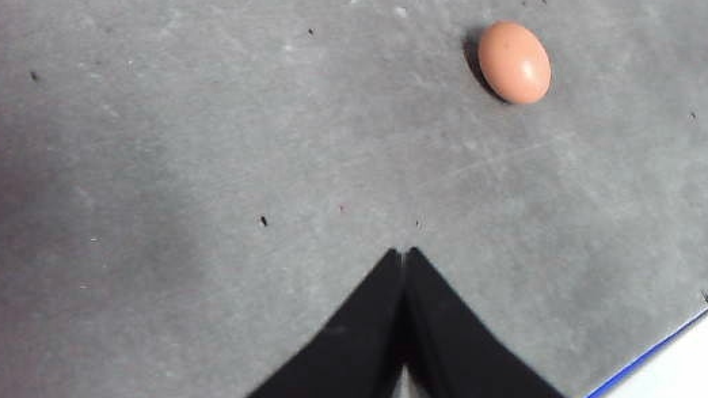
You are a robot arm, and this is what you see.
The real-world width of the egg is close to 51 mm.
